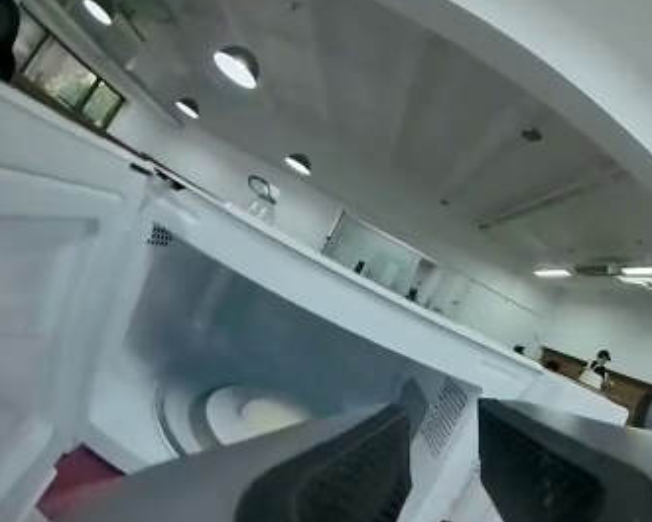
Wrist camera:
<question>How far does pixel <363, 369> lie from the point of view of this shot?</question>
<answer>0.46m</answer>
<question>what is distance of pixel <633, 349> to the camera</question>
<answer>2.93m</answer>
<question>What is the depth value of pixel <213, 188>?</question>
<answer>5.76m</answer>
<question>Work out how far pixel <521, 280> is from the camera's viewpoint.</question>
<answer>5.24m</answer>
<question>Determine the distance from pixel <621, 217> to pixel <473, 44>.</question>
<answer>3.19m</answer>
